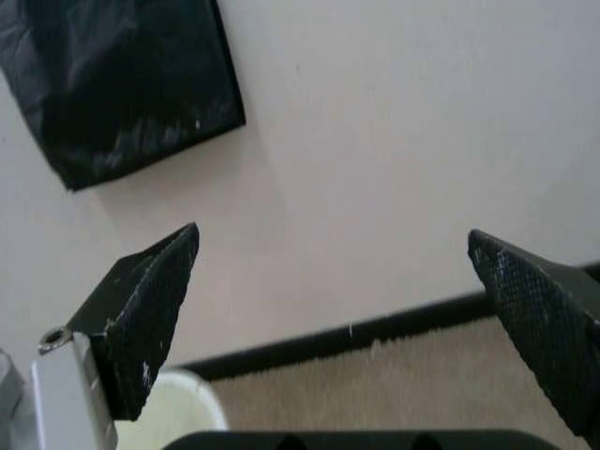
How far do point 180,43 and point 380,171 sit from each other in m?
0.326

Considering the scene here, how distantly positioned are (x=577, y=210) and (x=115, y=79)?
74.0cm

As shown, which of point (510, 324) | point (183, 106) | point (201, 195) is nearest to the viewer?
point (510, 324)

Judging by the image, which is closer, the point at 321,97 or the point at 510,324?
the point at 510,324

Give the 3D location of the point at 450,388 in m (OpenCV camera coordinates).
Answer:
(0.272, 0.211, 0.523)

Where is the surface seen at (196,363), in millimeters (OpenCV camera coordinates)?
(-227, 231, 686)

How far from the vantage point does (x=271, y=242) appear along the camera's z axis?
1.828 ft

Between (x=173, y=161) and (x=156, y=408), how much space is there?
0.948ft

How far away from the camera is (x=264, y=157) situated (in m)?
0.497

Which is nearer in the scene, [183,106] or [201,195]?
[183,106]

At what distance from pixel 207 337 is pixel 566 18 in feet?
2.392

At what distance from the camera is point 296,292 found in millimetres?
598

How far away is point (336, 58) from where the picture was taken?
1.427 ft

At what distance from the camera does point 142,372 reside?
0.079 m

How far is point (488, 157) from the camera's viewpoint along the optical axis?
47.9cm

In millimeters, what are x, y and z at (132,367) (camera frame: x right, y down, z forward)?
(-41, 26, 74)

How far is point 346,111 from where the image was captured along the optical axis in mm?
462

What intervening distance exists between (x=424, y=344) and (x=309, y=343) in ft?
0.748

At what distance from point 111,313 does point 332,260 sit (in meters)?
0.507

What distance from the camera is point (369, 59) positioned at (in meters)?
0.434

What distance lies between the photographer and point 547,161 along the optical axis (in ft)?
1.565

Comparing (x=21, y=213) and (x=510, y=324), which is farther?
(x=21, y=213)

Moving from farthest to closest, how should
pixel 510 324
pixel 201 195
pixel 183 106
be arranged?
pixel 201 195
pixel 183 106
pixel 510 324
